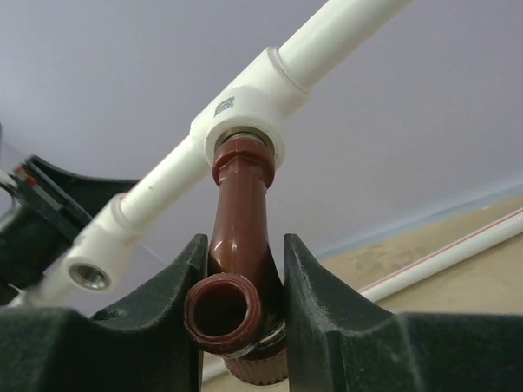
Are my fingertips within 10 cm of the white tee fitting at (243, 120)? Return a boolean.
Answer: true
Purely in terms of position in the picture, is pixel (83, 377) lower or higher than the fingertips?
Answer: lower
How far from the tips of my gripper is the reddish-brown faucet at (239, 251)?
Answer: about 3.5 cm
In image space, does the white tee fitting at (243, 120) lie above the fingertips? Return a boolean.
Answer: true
